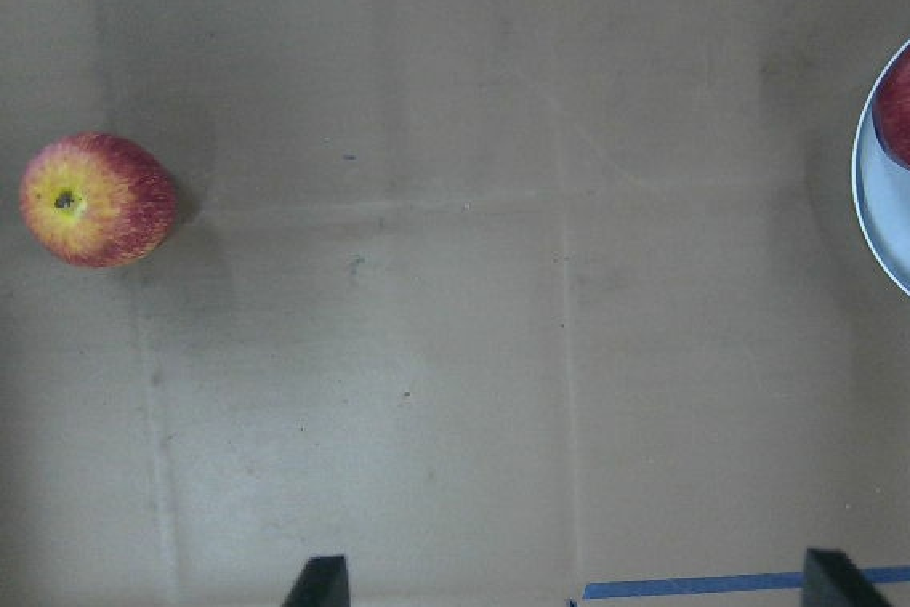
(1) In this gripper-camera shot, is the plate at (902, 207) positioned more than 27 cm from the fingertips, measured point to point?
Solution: yes
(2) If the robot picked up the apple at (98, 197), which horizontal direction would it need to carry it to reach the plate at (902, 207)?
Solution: right
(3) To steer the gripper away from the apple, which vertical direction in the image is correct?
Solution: down
